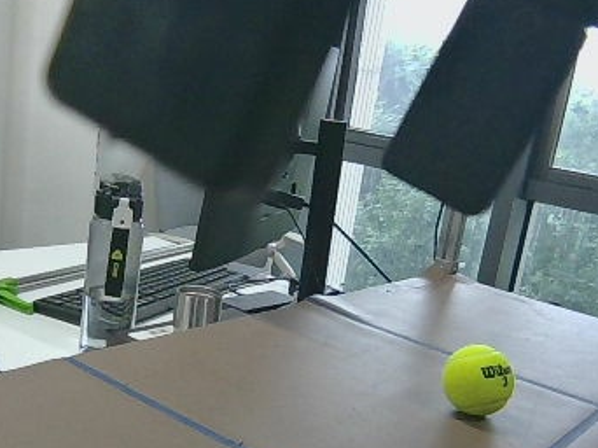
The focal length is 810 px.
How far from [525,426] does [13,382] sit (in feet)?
1.562

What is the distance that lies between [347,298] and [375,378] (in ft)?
1.045

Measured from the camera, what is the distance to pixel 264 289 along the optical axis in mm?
1461

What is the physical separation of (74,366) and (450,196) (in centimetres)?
62.9

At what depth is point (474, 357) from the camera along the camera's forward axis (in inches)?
30.20

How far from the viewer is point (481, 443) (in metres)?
0.715

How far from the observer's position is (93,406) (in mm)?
665

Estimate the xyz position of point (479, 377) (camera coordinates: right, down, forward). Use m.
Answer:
(0.168, 0.143, 0.754)

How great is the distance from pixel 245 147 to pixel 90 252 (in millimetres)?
926

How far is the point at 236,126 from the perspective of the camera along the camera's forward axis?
0.132m

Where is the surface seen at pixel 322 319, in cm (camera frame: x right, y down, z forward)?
(3.0, 12.0, 102.1)

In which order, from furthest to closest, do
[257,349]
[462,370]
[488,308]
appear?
[488,308] > [257,349] > [462,370]

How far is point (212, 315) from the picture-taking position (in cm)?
98.7

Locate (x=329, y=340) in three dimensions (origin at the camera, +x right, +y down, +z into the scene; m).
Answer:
(0.036, 0.136, 0.943)

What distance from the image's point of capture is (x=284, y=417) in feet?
2.313

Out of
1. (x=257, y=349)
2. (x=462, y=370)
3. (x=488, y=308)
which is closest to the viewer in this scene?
(x=462, y=370)

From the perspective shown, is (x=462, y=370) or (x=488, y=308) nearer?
(x=462, y=370)

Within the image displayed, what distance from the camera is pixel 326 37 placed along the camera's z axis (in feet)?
0.439

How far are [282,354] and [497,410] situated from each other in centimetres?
23.4

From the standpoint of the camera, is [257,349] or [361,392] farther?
[257,349]

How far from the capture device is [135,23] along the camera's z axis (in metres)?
0.136
